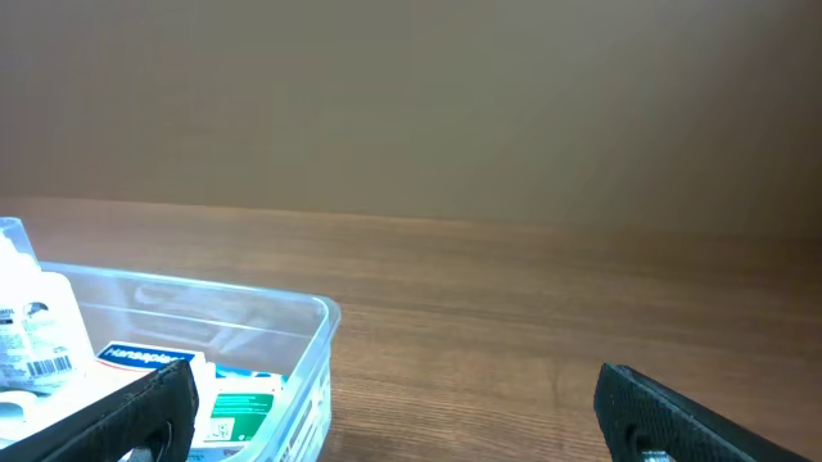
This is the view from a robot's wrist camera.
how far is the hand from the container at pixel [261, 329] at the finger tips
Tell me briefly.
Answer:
It's 24 centimeters.
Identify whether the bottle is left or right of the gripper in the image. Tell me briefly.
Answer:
The bottle? left.
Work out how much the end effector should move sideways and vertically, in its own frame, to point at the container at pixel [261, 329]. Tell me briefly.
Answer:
Shift 11 centimeters left and 12 centimeters down.
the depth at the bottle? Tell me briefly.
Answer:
Around 29 centimeters.
